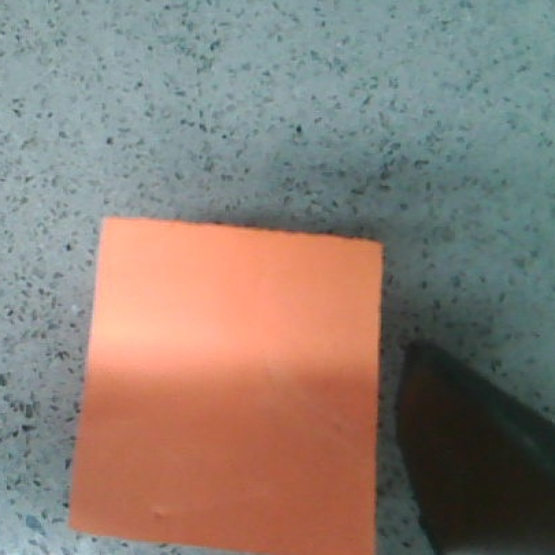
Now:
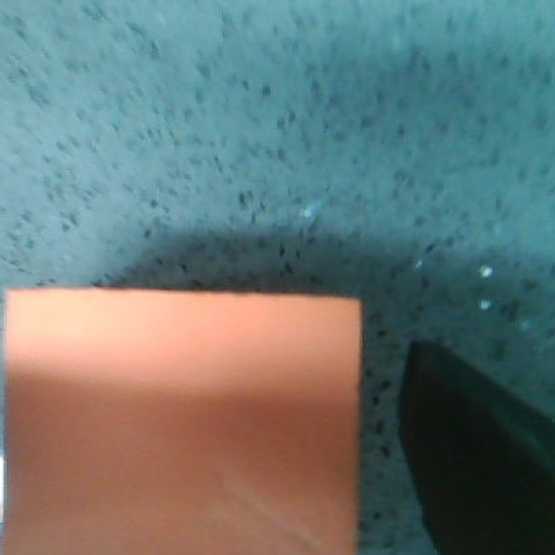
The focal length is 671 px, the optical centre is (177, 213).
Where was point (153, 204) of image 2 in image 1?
out of view
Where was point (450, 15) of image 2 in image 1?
out of view
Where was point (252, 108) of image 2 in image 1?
out of view
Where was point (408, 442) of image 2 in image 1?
on the gripper
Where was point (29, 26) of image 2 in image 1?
out of view
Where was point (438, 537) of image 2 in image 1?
on the gripper
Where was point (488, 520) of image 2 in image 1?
on the gripper
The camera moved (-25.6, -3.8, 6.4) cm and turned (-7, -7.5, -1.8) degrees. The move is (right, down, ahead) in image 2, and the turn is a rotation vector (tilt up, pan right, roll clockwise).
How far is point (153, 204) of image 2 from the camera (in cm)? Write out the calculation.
Match in image 1: out of view, so can't triangulate
Depth by eye ≈ 17.6 cm
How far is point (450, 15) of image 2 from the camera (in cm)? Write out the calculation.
Match in image 1: out of view, so can't triangulate
Depth by eye ≈ 17.5 cm
